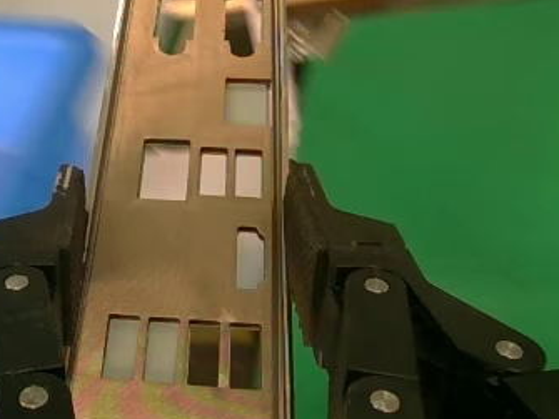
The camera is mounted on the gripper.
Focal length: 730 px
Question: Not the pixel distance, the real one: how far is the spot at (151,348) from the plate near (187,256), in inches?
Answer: 0.9 inches

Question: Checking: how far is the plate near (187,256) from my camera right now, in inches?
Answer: 6.3 inches

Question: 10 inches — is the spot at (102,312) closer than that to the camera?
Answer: yes

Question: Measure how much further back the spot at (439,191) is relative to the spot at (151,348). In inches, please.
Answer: 19.8 inches

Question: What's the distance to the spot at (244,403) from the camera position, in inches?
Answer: 5.7 inches

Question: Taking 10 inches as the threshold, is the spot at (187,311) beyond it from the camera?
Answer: no

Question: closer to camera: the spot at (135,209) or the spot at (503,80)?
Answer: the spot at (135,209)

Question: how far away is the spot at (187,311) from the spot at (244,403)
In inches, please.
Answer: 0.9 inches

